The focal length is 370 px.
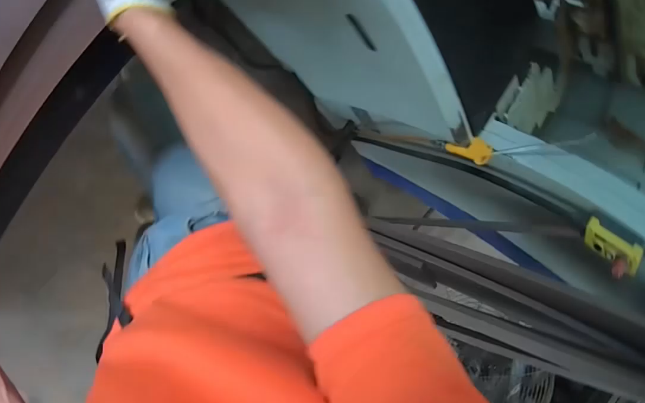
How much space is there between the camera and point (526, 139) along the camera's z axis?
2.329 ft

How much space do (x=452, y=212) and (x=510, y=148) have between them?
60.4cm

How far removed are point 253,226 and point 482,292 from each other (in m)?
0.799

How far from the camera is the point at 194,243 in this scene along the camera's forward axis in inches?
18.49

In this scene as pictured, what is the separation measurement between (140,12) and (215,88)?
5.24 inches

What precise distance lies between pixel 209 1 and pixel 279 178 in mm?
1186

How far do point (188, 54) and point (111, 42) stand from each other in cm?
14.6

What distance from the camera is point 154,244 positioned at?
53.2cm

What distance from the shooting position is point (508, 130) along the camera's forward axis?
2.485 ft

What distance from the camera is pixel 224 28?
114.7 centimetres

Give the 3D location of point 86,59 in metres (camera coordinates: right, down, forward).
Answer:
(-0.242, -0.163, 0.314)

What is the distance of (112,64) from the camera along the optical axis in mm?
343

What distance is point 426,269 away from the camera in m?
0.938

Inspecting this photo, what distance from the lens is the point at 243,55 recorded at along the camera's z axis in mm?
1146

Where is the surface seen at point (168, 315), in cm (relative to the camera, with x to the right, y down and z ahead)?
(-16.6, 12.7, 36.2)

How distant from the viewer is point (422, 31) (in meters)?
0.597

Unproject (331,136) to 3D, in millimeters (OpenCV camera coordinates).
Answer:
(41, -263, 1476)

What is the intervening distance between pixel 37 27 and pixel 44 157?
158mm
